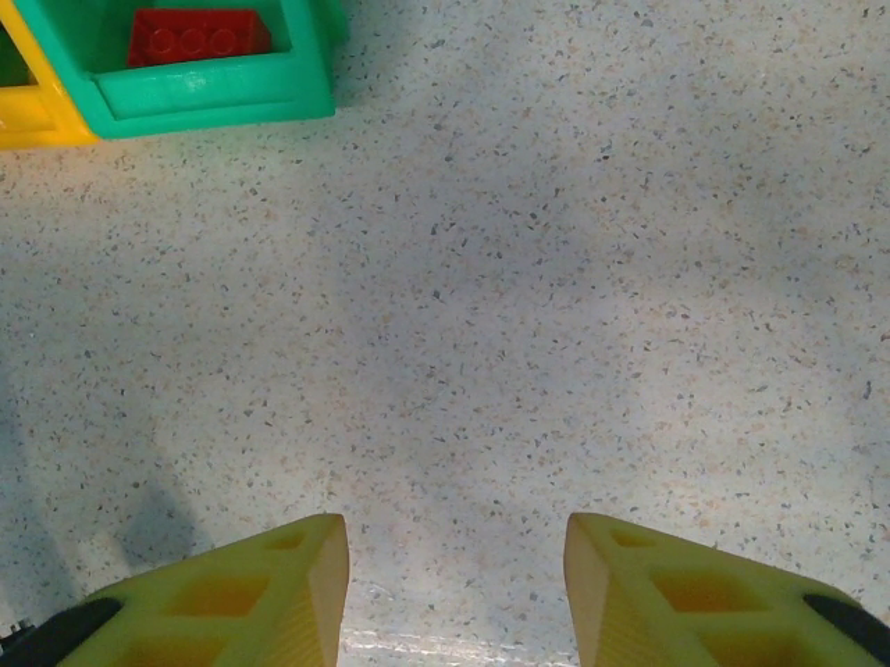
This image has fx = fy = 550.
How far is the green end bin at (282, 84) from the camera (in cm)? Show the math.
Actual size ≈ 12.1 cm
Edges: (56, 69), (330, 69)
Size in pixels = 330 - 56 = 274 px
Depth = focal length * actual size / size in pixels = 550 * 12.1 / 274 = 24.3 cm
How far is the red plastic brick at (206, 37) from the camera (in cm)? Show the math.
Actual size ≈ 6.8 cm
Edges: (132, 37), (270, 37)
Size in pixels = 270 - 132 = 138 px
Depth = focal length * actual size / size in pixels = 550 * 6.8 / 138 = 27.1 cm
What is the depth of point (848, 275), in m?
0.23
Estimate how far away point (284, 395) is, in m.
0.27
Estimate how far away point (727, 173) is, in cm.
24.7
